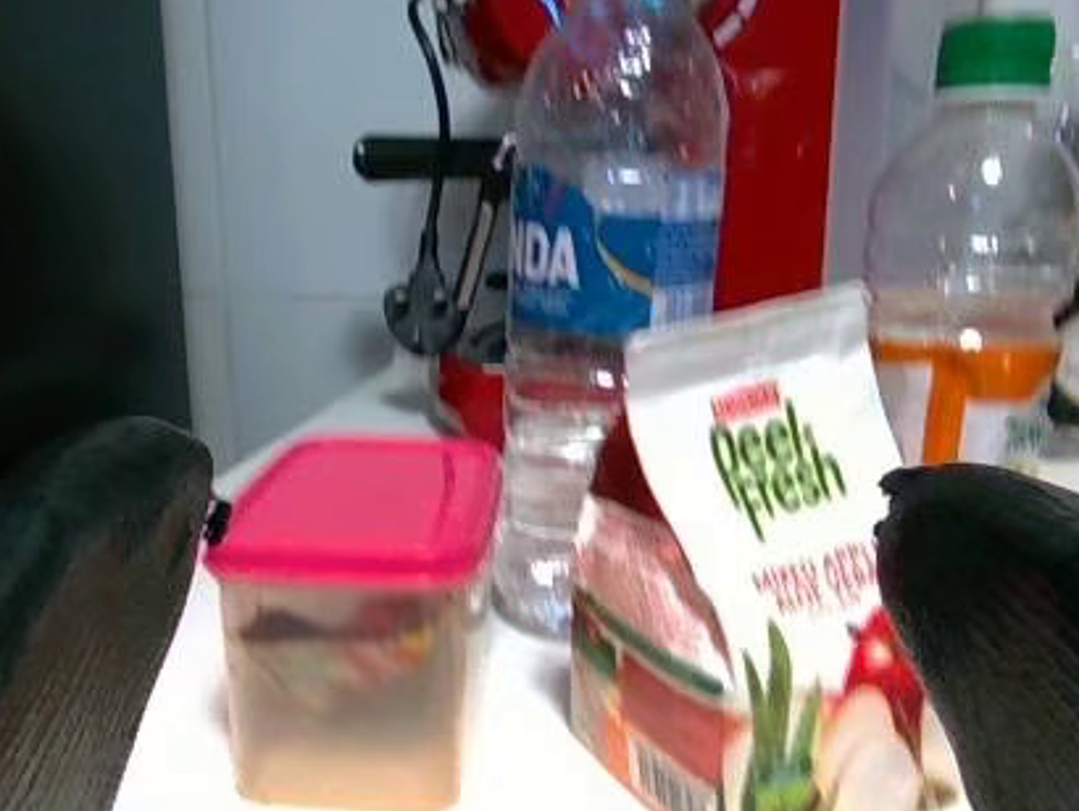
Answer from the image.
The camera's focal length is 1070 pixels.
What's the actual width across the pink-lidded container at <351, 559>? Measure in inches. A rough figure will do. Probably around 2 in.
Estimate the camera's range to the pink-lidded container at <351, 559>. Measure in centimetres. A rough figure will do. 23 cm.
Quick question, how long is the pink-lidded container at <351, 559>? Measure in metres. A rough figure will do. 0.10 m or so.
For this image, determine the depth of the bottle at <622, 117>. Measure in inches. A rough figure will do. Somewhere near 12 in.
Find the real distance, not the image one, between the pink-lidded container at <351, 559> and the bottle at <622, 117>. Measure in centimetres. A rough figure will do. Roughly 15 cm in a straight line.
